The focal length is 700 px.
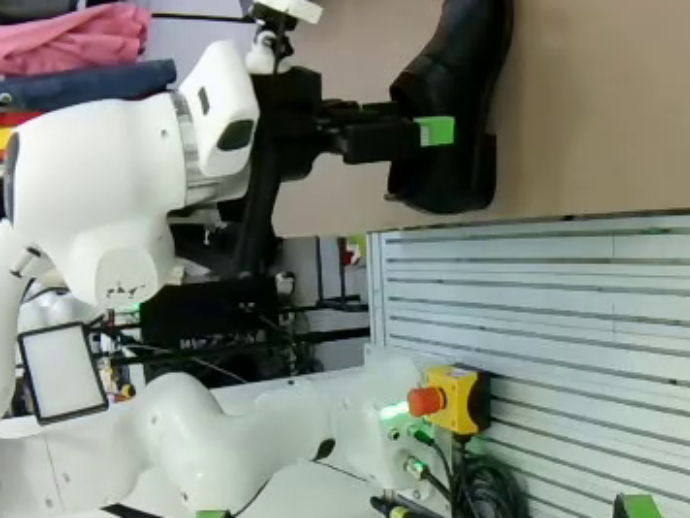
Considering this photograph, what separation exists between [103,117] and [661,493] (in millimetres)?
633

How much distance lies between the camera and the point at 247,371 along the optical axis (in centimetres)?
360.6

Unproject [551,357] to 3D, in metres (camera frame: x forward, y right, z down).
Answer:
(0.802, 0.242, 0.115)

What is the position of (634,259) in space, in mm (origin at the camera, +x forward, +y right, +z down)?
(681, 294, -3)

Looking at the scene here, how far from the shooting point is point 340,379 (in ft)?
3.294

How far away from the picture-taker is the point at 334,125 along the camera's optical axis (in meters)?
0.541

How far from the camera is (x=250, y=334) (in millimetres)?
3441

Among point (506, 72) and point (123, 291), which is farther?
point (506, 72)

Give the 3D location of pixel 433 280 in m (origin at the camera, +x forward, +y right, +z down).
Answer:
(1.010, 0.126, 0.030)

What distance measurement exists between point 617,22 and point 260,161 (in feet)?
0.981

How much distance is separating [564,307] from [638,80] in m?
0.337

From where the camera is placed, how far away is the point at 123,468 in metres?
0.803

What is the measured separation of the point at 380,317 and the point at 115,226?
707 millimetres

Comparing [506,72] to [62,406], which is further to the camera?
[62,406]

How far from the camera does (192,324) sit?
10.900ft

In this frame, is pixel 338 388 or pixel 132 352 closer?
pixel 338 388

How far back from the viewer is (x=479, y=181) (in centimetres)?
64.6

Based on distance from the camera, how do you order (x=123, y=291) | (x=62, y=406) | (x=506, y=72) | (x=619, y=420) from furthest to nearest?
(x=62, y=406)
(x=619, y=420)
(x=506, y=72)
(x=123, y=291)

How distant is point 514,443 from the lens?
2.848 feet

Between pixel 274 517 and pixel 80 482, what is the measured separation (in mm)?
679

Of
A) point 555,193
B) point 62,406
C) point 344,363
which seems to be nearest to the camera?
point 555,193

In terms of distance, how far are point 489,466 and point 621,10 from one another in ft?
2.004

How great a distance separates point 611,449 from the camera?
721 mm
